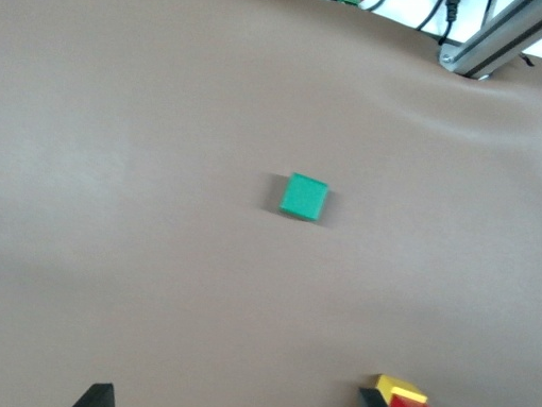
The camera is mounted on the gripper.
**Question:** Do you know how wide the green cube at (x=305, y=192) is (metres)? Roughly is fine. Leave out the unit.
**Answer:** 0.05

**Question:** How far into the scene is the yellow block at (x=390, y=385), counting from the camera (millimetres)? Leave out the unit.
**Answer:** 564

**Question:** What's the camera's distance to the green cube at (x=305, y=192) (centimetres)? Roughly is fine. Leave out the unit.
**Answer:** 53

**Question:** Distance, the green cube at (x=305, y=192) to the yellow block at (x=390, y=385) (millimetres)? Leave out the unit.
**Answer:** 288

